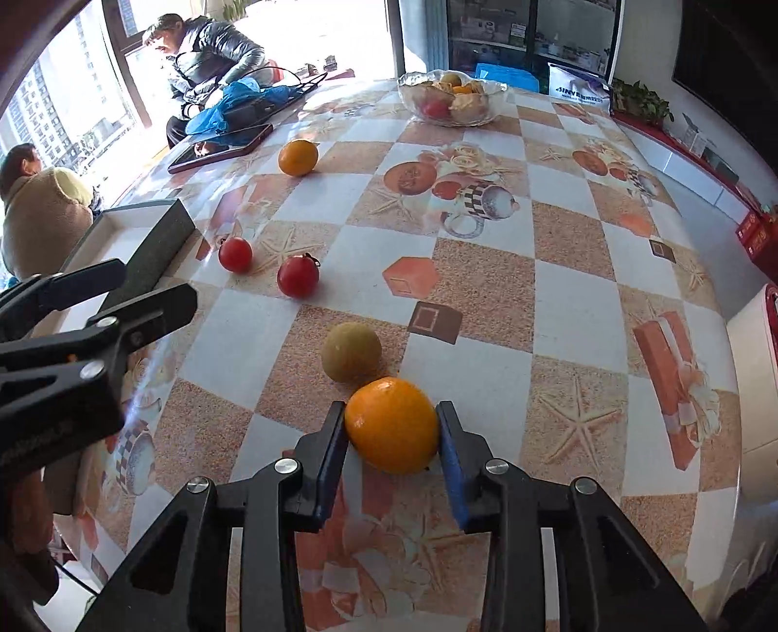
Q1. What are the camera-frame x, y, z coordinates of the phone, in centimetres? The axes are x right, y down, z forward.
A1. (-19.6, -23.7, 28.6)

